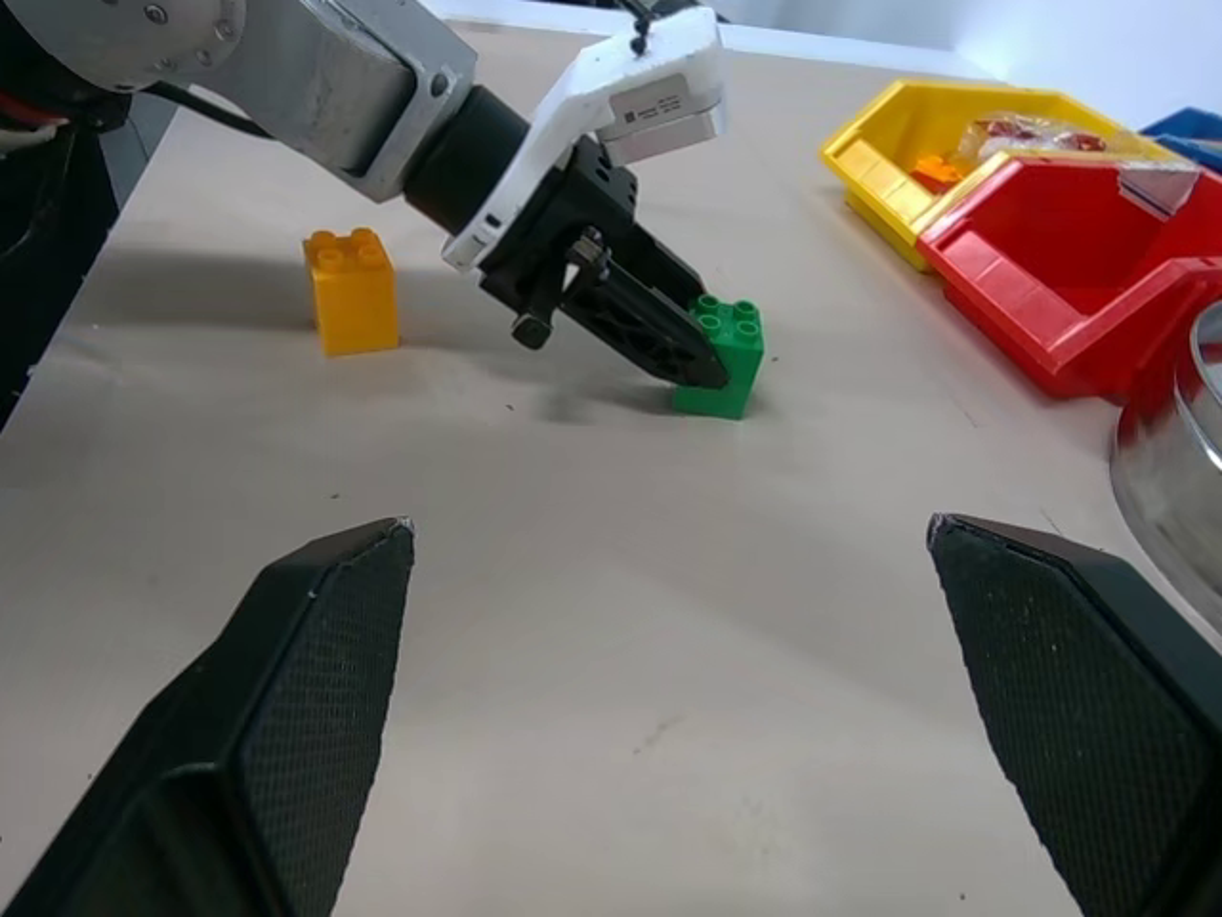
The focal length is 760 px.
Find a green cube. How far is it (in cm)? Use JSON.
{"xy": [732, 325], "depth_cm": 30.0}
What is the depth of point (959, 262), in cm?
38.2
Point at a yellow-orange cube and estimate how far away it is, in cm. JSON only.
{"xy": [350, 268], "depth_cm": 28.3}
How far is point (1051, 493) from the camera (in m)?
0.305
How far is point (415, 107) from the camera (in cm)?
23.4
